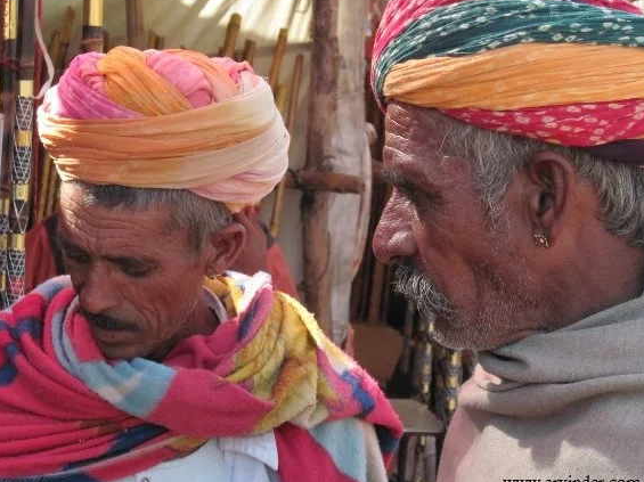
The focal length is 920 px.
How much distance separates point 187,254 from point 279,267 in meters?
1.35

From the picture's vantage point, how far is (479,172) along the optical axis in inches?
60.3

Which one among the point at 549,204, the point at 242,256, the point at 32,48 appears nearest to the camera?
the point at 549,204

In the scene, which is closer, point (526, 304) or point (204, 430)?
point (526, 304)

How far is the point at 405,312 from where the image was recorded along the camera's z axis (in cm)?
644

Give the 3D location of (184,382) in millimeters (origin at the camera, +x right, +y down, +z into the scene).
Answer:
(-292, 299, 1954)

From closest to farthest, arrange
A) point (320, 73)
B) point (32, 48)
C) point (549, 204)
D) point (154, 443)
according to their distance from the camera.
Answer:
point (549, 204) < point (154, 443) < point (32, 48) < point (320, 73)

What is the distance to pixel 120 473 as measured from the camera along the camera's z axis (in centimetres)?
195

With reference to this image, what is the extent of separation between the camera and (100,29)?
2581mm

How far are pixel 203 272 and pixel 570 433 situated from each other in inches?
37.3

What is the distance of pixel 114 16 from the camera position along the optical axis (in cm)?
419

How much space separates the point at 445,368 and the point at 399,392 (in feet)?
3.98

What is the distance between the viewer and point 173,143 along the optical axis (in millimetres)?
1946

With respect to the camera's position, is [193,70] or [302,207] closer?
[193,70]

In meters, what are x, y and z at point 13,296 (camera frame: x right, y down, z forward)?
(-0.86, 0.16, 2.57)

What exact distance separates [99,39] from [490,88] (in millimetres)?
1448

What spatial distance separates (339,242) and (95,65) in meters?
2.45

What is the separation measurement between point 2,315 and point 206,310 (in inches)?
18.4

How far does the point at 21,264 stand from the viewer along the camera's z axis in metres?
2.56

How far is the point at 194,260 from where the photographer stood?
80.7 inches

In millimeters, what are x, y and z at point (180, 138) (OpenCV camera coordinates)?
(-300, -218, 1954)

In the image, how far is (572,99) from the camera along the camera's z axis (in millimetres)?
1428

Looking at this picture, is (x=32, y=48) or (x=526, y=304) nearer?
(x=526, y=304)
